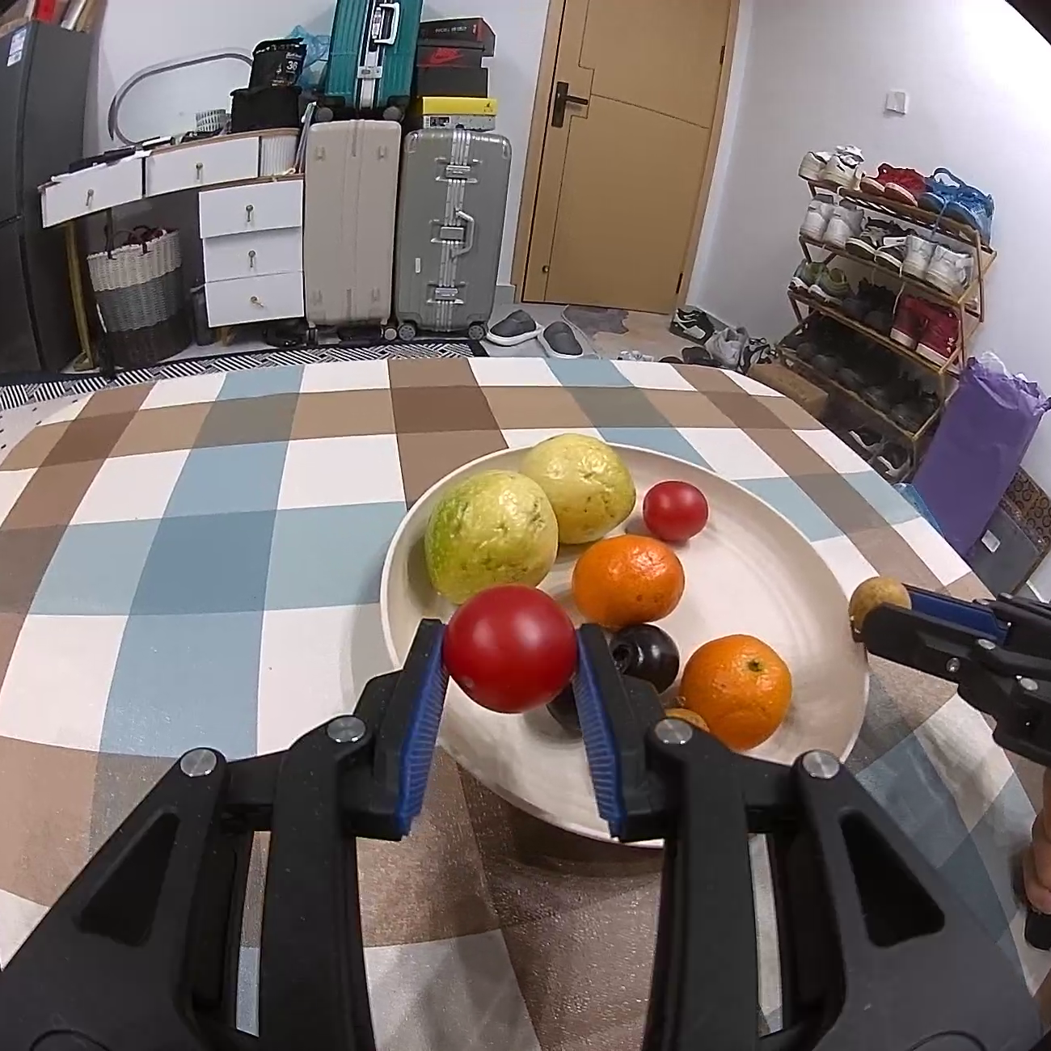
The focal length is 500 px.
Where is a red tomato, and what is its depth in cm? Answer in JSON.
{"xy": [508, 643], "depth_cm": 10.5}
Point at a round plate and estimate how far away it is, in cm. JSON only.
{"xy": [755, 578], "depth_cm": 22.1}
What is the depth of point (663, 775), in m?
0.07
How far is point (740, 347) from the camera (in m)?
1.73
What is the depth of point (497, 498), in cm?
17.1
